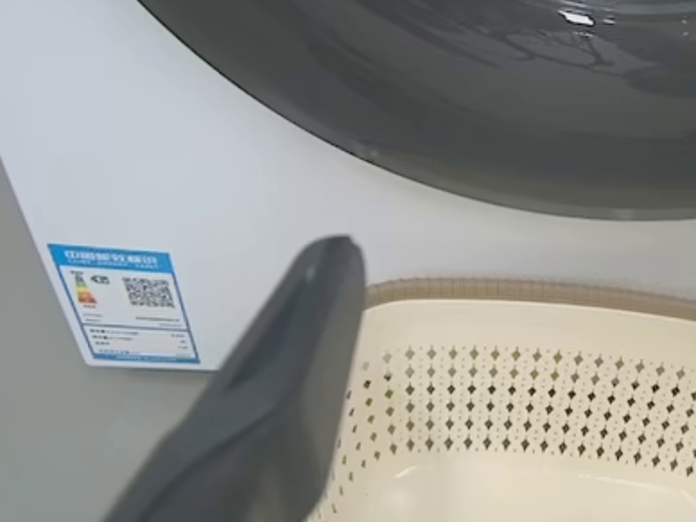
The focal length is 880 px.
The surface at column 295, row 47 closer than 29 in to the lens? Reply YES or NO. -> YES
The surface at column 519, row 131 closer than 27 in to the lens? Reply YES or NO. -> YES
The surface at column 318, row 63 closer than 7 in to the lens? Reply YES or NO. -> NO
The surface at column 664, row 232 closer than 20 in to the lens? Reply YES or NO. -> YES
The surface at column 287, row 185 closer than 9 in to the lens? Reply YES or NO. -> NO
